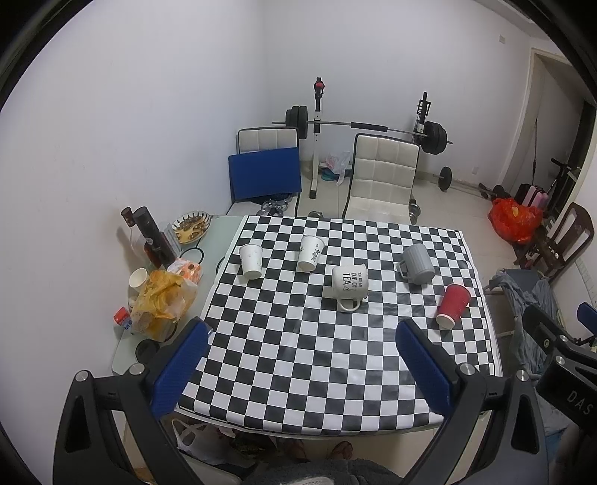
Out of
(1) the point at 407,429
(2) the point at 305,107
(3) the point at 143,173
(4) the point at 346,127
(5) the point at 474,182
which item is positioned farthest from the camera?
(5) the point at 474,182

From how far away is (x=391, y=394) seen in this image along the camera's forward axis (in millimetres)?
440

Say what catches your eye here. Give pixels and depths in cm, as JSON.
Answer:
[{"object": "red paper cup", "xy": [452, 305], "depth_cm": 51.0}, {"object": "checkered cloth", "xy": [298, 354], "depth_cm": 52.4}, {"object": "bowl", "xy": [191, 226], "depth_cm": 82.6}, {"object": "grey mug", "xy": [418, 264], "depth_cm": 60.4}, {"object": "snack bag", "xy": [161, 298], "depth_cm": 45.0}]

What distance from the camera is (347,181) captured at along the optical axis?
2.355 m

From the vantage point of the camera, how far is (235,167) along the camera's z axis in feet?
4.359

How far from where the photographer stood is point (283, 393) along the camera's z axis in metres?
0.460

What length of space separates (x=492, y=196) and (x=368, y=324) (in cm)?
296.3

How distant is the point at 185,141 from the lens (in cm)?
82.2

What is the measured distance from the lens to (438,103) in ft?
5.526

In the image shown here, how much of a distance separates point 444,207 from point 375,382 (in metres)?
2.220

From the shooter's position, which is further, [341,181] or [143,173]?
[341,181]

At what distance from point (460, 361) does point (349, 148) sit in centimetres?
227.2

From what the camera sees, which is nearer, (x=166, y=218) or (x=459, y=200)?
(x=166, y=218)

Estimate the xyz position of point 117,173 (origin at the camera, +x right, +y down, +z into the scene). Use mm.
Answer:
(-542, -237, 493)

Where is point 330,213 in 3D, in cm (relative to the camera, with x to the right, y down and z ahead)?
(26.8, -34.9, 197.7)

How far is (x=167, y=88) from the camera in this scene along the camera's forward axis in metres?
0.594

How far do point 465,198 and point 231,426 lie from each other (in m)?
3.021

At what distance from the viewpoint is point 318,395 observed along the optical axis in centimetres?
45.4
